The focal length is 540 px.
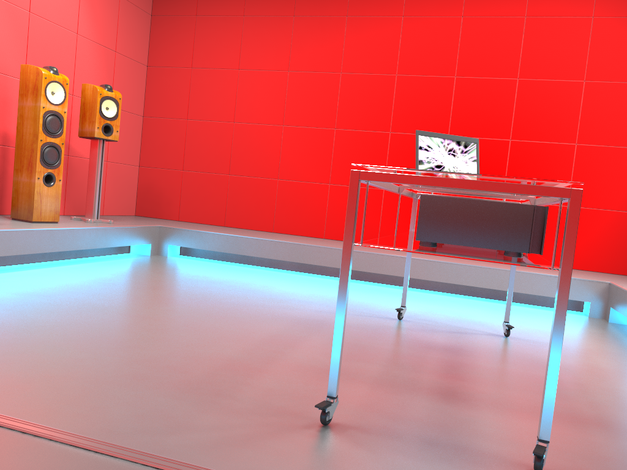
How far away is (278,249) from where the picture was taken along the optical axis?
167 inches

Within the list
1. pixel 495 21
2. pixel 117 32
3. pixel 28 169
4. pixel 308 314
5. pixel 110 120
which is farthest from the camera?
pixel 117 32

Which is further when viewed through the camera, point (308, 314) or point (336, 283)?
point (336, 283)

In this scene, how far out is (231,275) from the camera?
3.87 m

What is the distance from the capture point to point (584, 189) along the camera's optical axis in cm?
434

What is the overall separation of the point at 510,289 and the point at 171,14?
428cm

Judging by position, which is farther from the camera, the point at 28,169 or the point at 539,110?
the point at 539,110

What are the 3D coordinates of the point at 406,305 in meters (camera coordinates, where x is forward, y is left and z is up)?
(3.38, -0.58, -0.44)

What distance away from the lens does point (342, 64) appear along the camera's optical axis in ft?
15.9

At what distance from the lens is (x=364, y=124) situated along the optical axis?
4.82 metres

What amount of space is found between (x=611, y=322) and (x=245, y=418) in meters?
2.95

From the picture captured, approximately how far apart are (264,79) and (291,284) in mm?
2262

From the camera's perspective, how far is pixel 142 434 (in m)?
1.28

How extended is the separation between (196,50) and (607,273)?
13.7 feet

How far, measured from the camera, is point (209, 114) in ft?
17.2

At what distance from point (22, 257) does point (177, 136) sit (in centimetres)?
227

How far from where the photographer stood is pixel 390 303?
3.38m

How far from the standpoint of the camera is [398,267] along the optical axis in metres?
3.98

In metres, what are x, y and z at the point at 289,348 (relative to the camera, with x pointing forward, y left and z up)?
(2.13, 0.09, -0.45)

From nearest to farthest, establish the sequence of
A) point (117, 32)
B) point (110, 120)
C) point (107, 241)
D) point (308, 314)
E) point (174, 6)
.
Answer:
1. point (308, 314)
2. point (107, 241)
3. point (110, 120)
4. point (117, 32)
5. point (174, 6)

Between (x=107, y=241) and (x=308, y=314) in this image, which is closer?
(x=308, y=314)

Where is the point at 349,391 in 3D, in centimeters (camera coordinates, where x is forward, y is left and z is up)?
(171, -11, -49)

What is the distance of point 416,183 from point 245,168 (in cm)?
394
